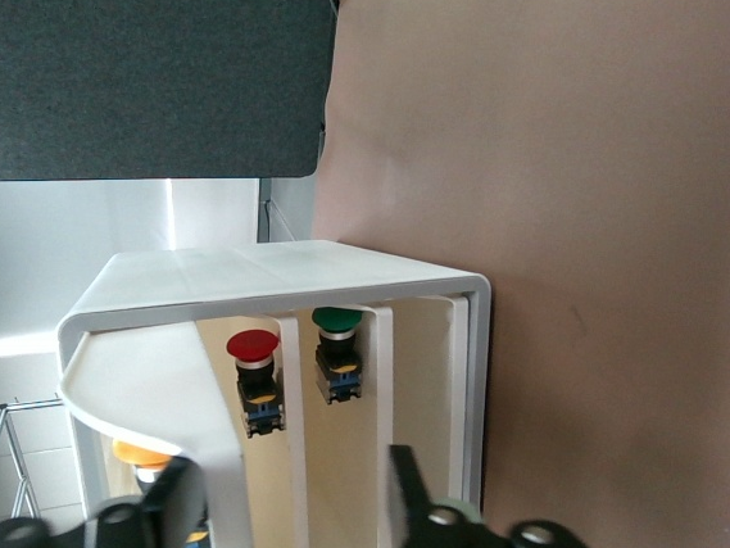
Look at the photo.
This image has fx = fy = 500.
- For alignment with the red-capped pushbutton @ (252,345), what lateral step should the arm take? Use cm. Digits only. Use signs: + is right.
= -4.3
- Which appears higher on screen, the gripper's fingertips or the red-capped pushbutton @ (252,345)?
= the red-capped pushbutton @ (252,345)
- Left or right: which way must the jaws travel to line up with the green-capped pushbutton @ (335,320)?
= right
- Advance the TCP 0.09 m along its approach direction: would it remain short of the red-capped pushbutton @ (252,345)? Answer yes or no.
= yes
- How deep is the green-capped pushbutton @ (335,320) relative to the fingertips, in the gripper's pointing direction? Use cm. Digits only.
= 21.7
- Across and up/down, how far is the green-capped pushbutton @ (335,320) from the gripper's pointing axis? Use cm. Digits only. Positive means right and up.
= [1.9, 2.6]
